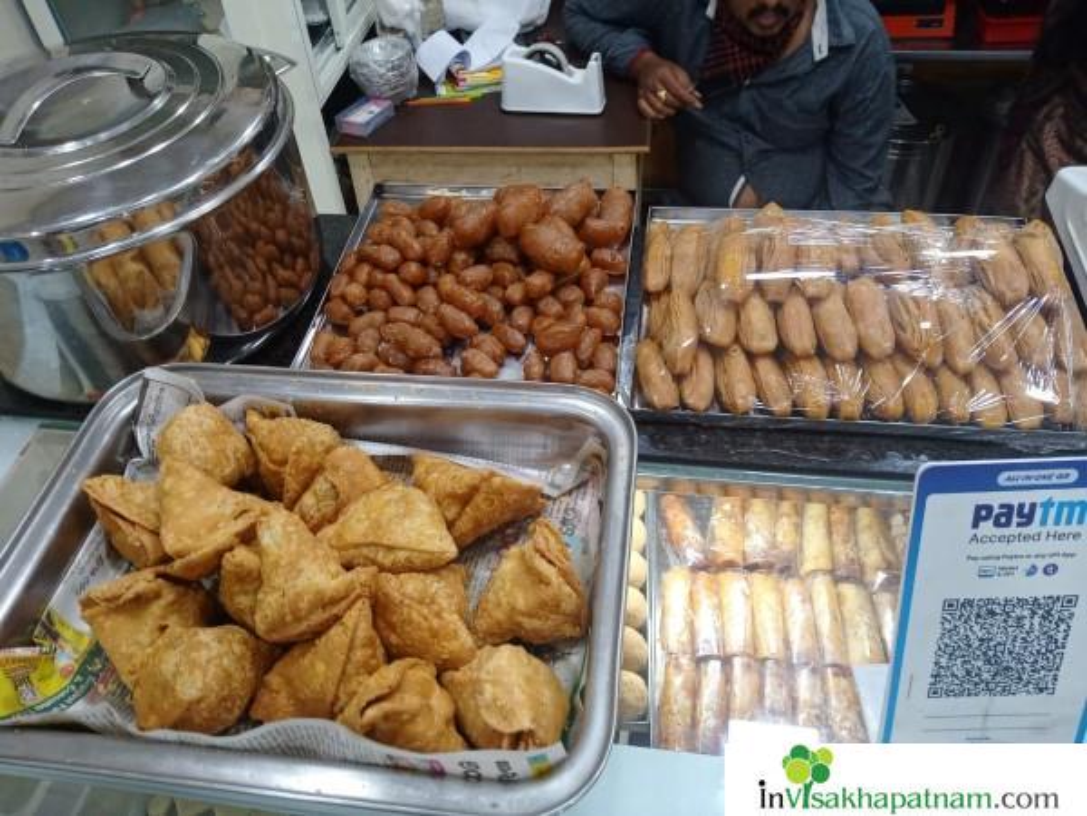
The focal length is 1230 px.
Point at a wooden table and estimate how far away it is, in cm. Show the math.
Pixel: (502, 144)
Edge pixels: (332, 151), (647, 133)
Size in pixels = sqrt((647 - 332)^2 + (151 - 133)^2) = 316 px
Real size ≈ 43.5 cm
Depth = focal length * real size / size in pixels = 1230 * 43.5 / 316 = 169.3 cm
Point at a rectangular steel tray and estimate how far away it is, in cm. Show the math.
Pixel: (464, 193)
Edge pixels: (341, 254), (631, 251)
Size in pixels = sqrt((631 - 341)^2 + (254 - 251)^2) = 290 px
Real size ≈ 30.7 cm
Depth = focal length * real size / size in pixels = 1230 * 30.7 / 290 = 130.2 cm
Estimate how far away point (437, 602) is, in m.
0.790
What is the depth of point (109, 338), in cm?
93.6
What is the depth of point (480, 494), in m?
0.842
